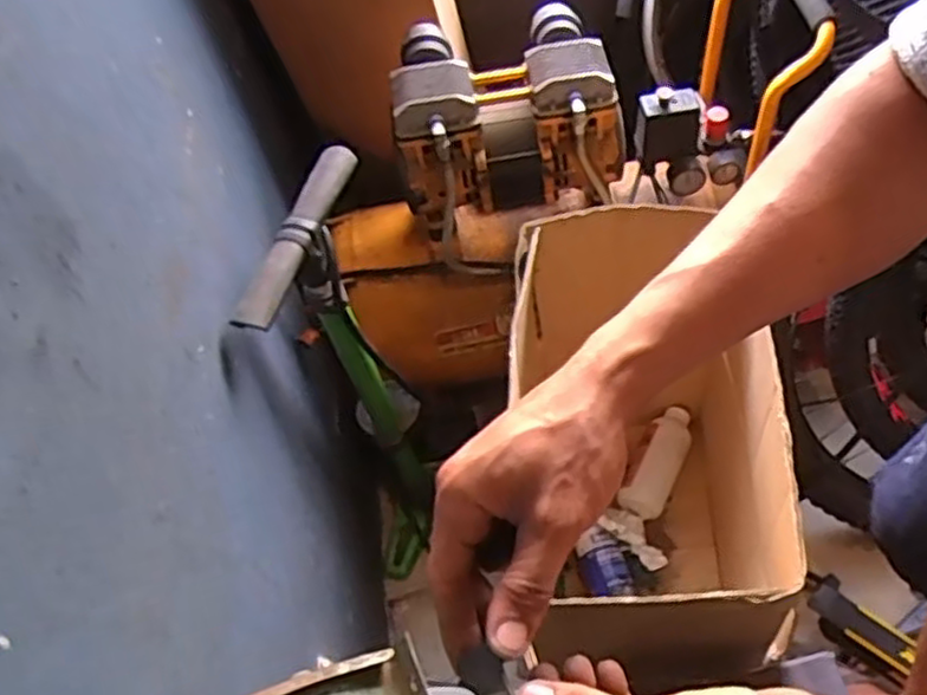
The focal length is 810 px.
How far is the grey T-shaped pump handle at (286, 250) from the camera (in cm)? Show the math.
Endpoints: (344, 145), (245, 330)
Actual size ≈ 20.4 cm
Size in the image = sqrt((344 - 245)^2 + (330 - 145)^2) = 210 px
Depth = focal length * actual size / size in the image = 810 * 20.4 / 210 = 78.7 cm
